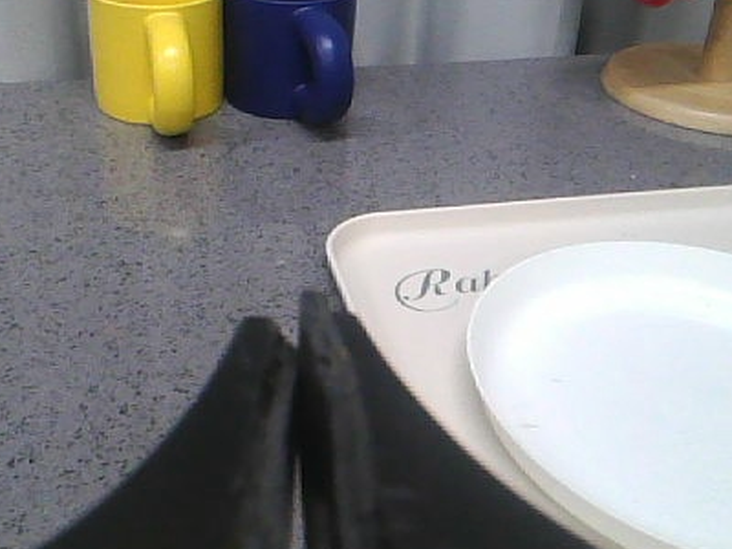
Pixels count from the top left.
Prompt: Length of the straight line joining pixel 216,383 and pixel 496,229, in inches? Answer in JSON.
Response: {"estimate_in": 15.3}

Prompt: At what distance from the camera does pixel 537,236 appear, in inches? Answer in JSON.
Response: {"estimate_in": 18.6}

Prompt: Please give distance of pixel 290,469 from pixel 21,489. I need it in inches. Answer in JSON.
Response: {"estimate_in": 9.7}

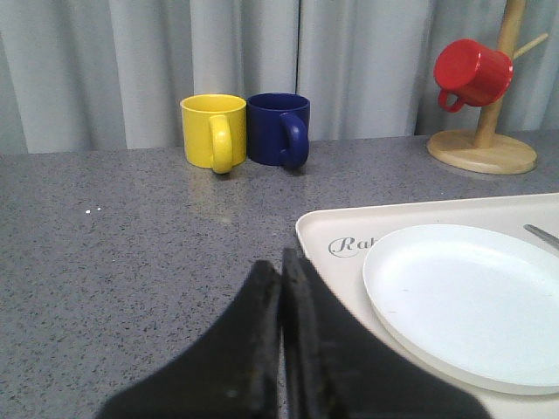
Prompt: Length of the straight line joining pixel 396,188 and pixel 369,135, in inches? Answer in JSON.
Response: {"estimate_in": 7.3}

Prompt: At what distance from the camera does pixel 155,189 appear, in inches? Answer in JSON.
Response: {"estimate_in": 20.8}

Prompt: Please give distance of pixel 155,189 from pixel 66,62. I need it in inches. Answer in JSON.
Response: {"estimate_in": 9.0}

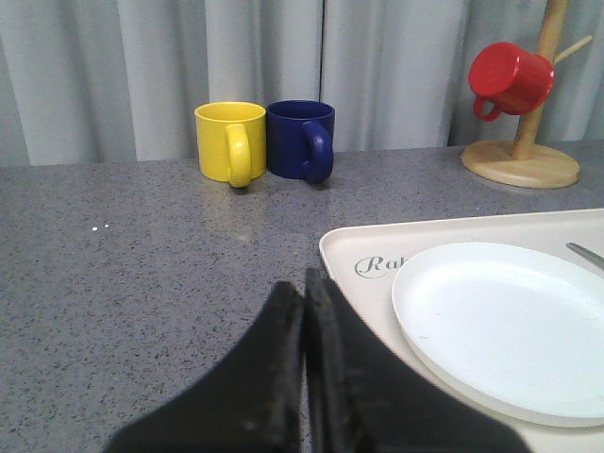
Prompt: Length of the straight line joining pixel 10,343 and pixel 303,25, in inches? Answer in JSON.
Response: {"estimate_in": 18.6}

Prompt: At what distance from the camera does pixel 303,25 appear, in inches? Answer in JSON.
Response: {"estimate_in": 23.6}

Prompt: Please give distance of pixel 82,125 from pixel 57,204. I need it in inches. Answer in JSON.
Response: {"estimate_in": 5.6}

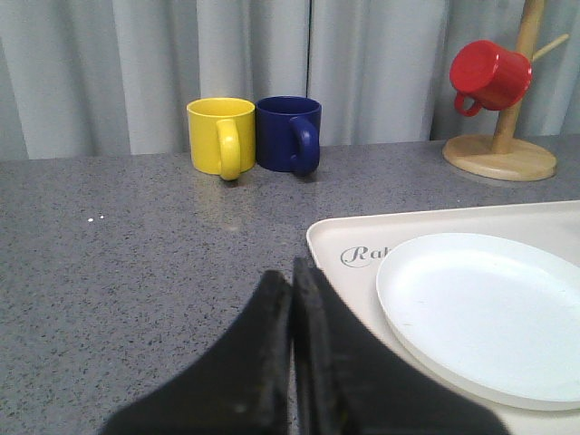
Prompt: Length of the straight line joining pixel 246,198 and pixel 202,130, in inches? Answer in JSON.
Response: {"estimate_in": 4.3}

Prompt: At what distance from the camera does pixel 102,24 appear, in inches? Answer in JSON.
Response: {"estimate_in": 23.0}

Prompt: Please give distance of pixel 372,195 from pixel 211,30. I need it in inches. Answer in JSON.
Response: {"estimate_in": 11.9}

